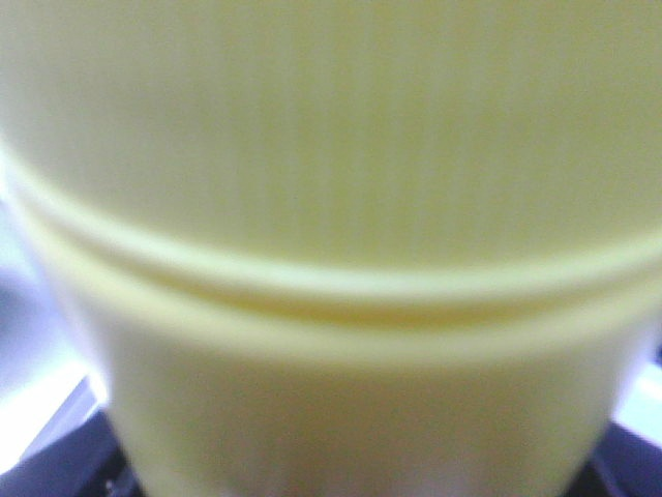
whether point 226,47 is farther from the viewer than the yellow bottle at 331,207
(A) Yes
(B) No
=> B
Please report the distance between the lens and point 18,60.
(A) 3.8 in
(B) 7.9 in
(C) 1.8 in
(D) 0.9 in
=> B
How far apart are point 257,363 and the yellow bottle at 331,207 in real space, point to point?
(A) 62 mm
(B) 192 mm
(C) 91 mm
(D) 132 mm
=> D
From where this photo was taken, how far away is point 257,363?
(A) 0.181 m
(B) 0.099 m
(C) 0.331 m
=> B
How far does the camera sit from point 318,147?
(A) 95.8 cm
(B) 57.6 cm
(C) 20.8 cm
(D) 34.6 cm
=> C
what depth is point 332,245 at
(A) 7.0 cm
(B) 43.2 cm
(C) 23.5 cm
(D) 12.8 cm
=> C
